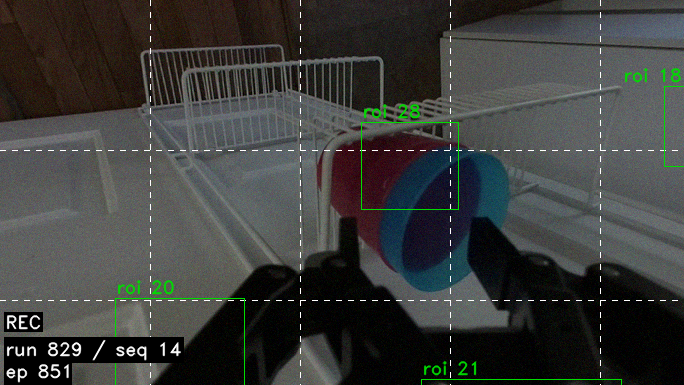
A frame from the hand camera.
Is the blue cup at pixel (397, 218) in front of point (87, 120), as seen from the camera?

yes

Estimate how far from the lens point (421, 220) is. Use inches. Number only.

9.1

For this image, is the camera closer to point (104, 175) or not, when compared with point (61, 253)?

no

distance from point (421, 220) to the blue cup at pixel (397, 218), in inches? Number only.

1.6

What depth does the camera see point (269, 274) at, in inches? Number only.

4.6

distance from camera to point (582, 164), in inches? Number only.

37.9

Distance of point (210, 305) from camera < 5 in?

no

